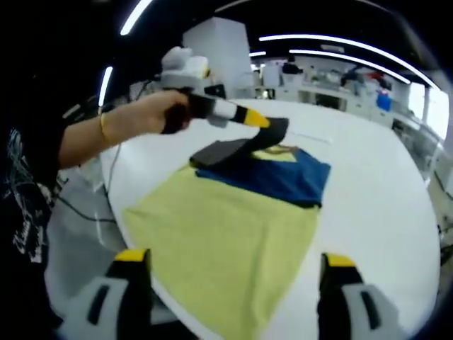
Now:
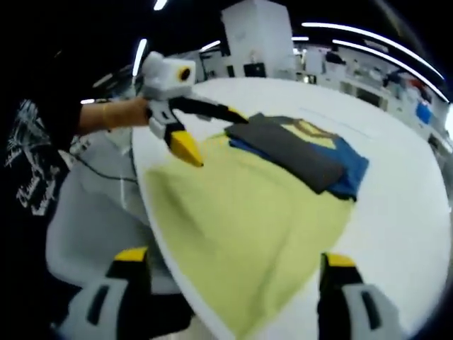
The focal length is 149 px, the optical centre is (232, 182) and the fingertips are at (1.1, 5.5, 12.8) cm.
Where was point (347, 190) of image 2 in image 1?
[311, 199]
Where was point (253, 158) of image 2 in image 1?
[220, 185]
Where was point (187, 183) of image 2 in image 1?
[163, 217]
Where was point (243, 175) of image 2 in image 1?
[212, 203]
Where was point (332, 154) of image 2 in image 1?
[293, 167]
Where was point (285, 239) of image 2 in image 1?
[260, 255]
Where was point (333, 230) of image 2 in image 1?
[303, 239]
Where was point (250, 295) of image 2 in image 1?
[239, 308]
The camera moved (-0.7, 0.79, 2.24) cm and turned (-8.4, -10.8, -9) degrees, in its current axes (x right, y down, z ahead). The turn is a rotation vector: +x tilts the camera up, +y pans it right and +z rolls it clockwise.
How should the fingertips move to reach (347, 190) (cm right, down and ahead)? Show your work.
Match in image 1: (311, 199)
Lens distortion: too large to triangulate
Estimated depth ≈ 19.1 cm
Right of the camera ≈ 18.7 cm
Down from the camera ≈ 1.3 cm
Offset = (right, down, depth) − fingertips = (18.7, 1.3, 19.1) − (1.1, 5.5, 12.8) = (17.6, -4.2, 6.3) cm
If I closed now, would that point be between the fingertips? no
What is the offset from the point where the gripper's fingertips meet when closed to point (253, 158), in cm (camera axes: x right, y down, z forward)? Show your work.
Match in image 1: (220, 185)
Lens distortion: small
Corrected for the turn = (220, 185) rotated by (8.4, 10.8, 9) degrees = (250, 163)
Parallax in y = 163 − 158 = 5 px, too small to triangulate
Estimated depth ≈ 29.8 cm
Right of the camera ≈ 4.3 cm
Down from the camera ≈ -5.0 cm
Offset = (right, down, depth) − fingertips = (4.3, -5.0, 29.8) − (1.1, 5.5, 12.8) = (3.2, -10.5, 17.0) cm
If I closed now, would that point be between the fingertips? no
